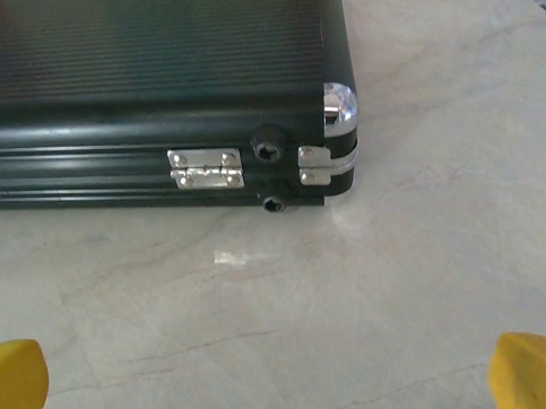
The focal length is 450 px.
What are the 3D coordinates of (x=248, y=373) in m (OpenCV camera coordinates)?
(-0.010, 0.065, 0.173)

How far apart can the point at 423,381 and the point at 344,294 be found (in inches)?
1.77

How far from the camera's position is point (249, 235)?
8.54 inches

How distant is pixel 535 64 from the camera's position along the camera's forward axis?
0.295 meters

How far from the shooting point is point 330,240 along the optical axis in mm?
212

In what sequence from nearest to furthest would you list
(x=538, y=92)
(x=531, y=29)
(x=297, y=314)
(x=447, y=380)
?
1. (x=447, y=380)
2. (x=297, y=314)
3. (x=538, y=92)
4. (x=531, y=29)

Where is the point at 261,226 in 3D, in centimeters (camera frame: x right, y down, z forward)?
(-0.6, 1.1, 22.0)

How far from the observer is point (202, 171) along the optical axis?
7.78 inches

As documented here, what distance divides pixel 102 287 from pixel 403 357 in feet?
0.438

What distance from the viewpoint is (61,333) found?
0.619 ft

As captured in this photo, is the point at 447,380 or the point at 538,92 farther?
the point at 538,92

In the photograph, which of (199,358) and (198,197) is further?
(198,197)

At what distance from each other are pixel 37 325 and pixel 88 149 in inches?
3.18

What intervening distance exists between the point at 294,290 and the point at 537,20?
290 mm

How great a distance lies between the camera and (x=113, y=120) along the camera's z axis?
183 millimetres

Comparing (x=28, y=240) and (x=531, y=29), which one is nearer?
(x=28, y=240)

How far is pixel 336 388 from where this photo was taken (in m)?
0.168

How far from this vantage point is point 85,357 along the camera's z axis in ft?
0.595

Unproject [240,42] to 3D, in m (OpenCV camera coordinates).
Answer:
(-0.016, -0.077, 0.208)

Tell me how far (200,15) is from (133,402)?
0.610 ft

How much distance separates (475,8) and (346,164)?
0.807 feet

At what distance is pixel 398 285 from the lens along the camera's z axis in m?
0.194

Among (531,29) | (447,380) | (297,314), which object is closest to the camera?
(447,380)
